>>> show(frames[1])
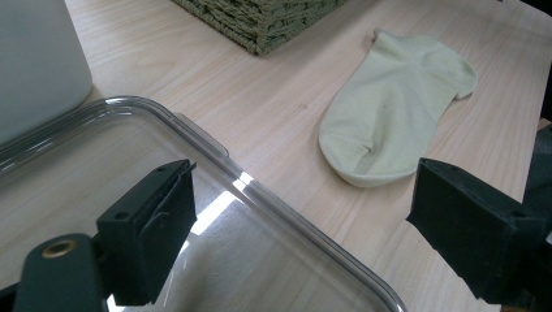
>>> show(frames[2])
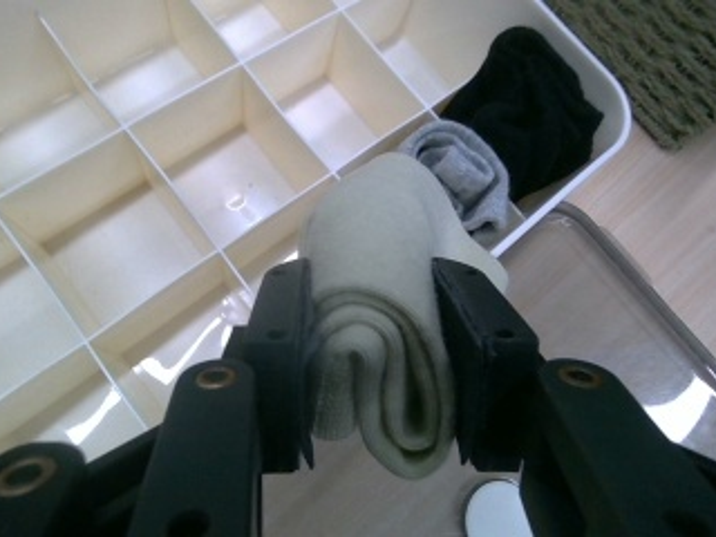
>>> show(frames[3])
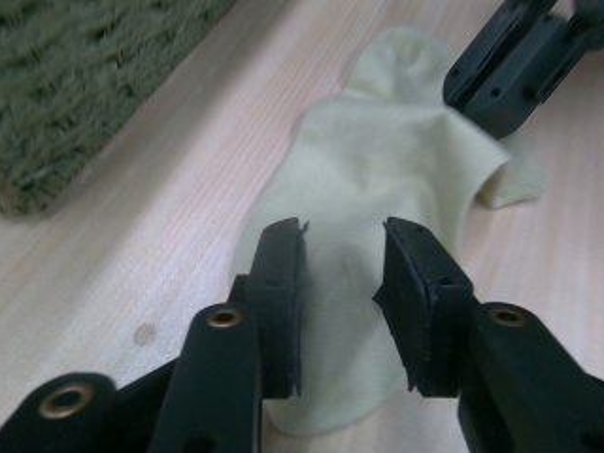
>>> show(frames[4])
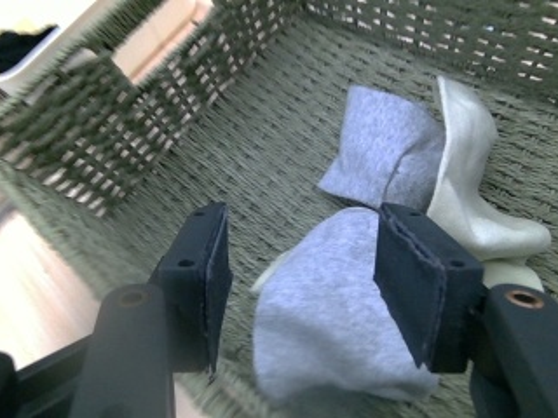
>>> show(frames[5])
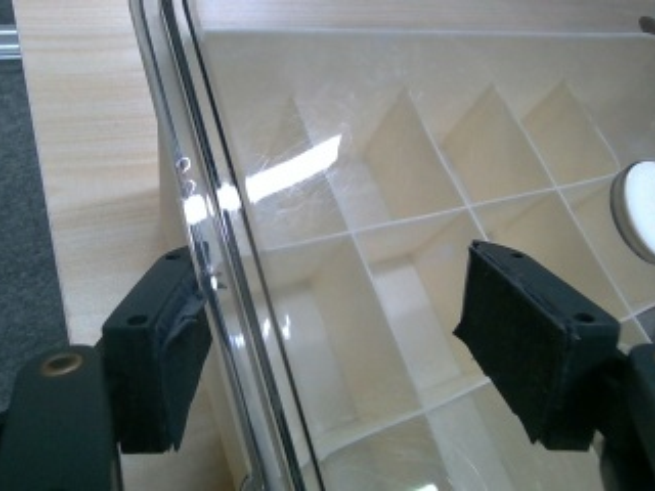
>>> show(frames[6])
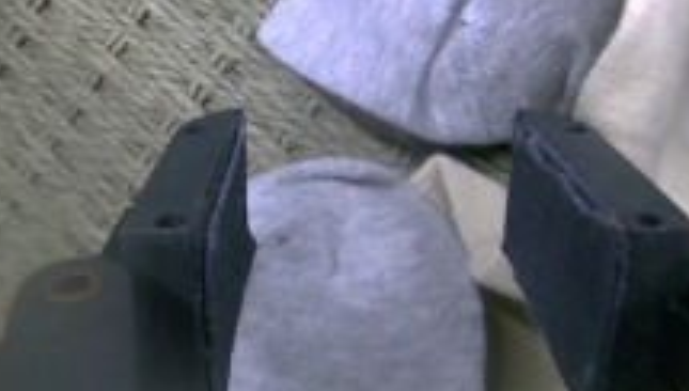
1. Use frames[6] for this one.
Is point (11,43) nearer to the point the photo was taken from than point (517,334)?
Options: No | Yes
No
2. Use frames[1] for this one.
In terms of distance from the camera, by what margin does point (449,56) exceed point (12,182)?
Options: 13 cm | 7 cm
13 cm
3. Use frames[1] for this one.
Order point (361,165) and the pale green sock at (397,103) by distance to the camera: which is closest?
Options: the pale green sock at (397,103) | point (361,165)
point (361,165)
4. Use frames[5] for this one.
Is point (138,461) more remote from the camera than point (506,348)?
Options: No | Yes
Yes
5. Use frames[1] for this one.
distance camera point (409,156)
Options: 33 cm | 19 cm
19 cm
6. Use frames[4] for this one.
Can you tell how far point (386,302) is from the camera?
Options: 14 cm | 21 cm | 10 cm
10 cm
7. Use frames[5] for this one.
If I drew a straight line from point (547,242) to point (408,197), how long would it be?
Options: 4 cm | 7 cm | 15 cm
7 cm
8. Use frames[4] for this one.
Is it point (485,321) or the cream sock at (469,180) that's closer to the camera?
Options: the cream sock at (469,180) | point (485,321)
point (485,321)
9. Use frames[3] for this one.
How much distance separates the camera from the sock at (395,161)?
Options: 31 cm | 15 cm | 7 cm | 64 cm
15 cm
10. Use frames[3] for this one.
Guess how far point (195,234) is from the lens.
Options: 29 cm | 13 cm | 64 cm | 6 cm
13 cm
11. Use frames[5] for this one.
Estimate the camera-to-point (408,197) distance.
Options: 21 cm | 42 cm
21 cm
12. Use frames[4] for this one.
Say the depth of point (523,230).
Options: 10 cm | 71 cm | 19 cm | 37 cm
19 cm
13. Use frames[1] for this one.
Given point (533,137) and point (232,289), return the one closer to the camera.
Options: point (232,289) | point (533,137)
point (232,289)
